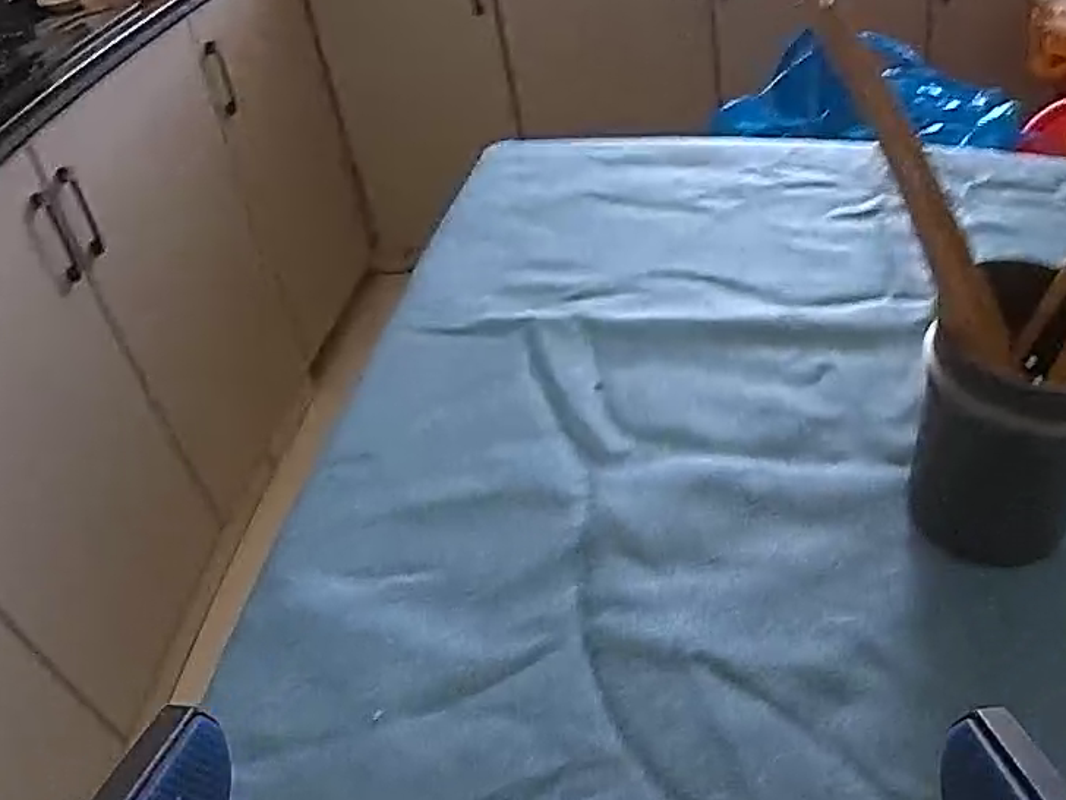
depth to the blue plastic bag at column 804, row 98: 37.0 inches
